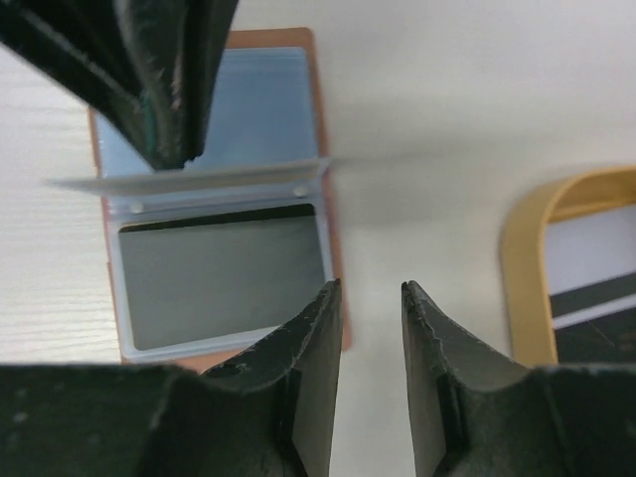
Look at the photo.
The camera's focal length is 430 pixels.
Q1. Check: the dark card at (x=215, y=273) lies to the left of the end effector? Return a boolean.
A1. True

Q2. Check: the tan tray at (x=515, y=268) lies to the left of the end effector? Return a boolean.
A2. False

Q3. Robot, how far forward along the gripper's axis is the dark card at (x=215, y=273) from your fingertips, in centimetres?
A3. 2.7 centimetres

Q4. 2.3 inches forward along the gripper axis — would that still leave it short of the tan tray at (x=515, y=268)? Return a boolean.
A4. False

